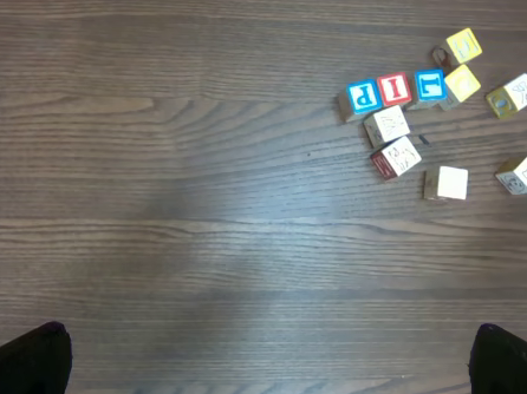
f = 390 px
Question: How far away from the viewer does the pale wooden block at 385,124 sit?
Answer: 37.7 centimeters

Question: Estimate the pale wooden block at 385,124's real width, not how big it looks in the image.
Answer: 3.9 centimeters

